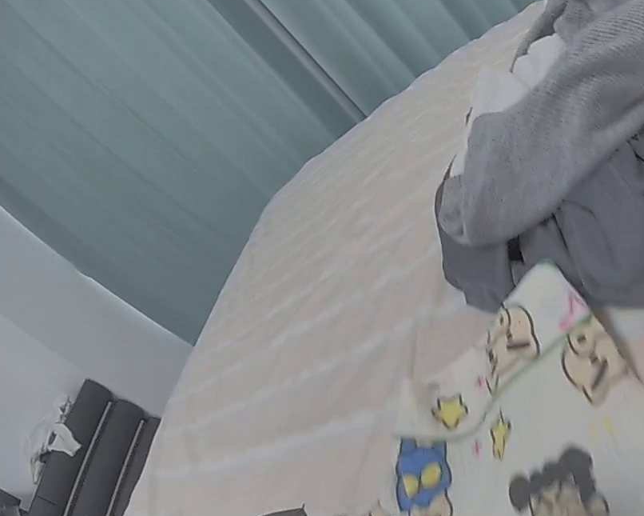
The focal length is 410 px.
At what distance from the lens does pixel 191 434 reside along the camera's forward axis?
60.7cm

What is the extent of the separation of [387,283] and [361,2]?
1.07m

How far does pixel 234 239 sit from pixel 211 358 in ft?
3.80

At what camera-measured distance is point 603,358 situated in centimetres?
15.1

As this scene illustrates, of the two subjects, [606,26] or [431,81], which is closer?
[606,26]

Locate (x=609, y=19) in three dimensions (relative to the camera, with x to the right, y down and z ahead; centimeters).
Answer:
(14.8, -14.5, 18.1)

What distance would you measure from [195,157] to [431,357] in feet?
5.04

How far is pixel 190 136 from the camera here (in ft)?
5.20

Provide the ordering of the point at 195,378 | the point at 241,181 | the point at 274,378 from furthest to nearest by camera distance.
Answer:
the point at 241,181 → the point at 195,378 → the point at 274,378

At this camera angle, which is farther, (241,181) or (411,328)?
(241,181)

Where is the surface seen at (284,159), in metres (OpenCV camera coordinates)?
(-0.145, -0.350, 1.555)

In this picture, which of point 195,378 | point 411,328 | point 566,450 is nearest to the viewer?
point 566,450

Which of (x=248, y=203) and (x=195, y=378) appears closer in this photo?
(x=195, y=378)

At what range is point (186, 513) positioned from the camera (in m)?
0.46

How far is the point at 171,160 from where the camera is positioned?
1671mm

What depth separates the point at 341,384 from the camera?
0.35 m

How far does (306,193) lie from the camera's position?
1.00 metres

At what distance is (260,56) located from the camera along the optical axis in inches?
52.36

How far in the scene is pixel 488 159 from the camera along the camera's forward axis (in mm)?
212

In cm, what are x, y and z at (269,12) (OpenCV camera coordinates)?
(-20.1, -73.0, 122.7)

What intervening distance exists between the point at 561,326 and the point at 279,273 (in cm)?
59.0

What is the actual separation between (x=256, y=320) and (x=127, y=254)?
160.8 centimetres

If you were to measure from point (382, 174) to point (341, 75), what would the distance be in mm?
788
